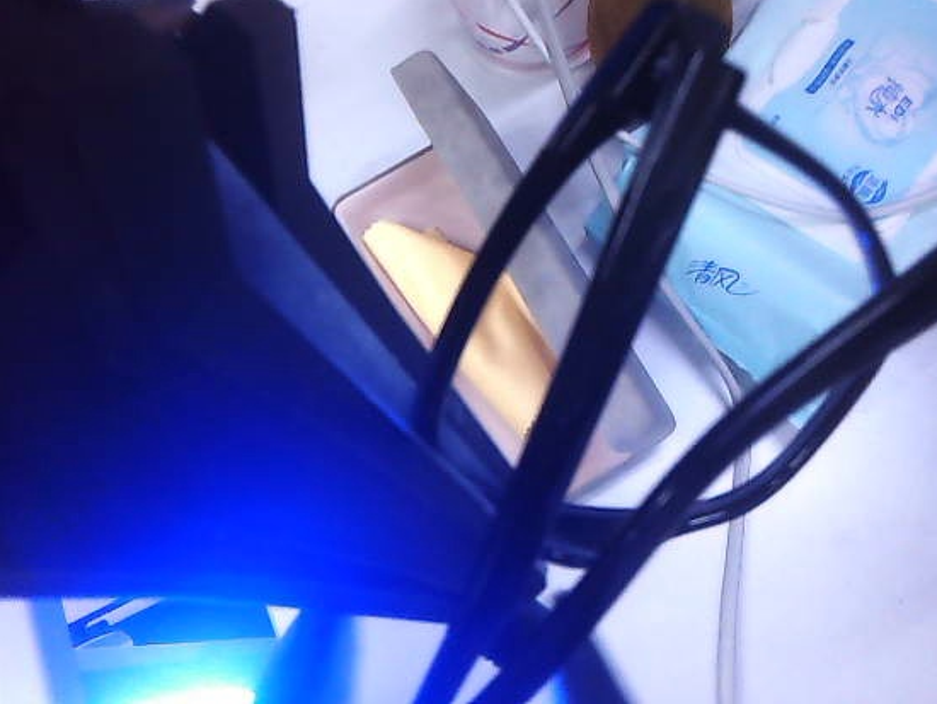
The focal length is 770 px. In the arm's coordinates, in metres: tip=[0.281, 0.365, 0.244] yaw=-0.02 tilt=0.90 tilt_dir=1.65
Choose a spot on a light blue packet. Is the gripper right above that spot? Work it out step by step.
Light blue packet: at (871, 72)
Going straight down, the gripper lands at: (452, 594)
Offset right in the picture ~ 0.115 m
Offset up in the picture ~ 0.182 m
Picture right, in the arm's axes = (cos(yaw), sin(yaw)) = (cos(-0.02), sin(-0.02)) = (1.000, -0.020)
Picture up, in the arm's axes = (-sin(yaw), cos(yaw)) = (0.020, 1.000)
Move = offset right * picture right + offset up * picture up = 0.115 * (1.000, -0.020) + 0.182 * (0.020, 1.000) = (0.119, 0.180) m
Goal = tip + move = (0.281, 0.365) + (0.119, 0.180) = (0.400, 0.545) m
Distance to move = sqrt(0.119**2 + 0.180**2) = 0.216 m
Lined up (within 0.02 m)? 0.216 >= 0.02, so no
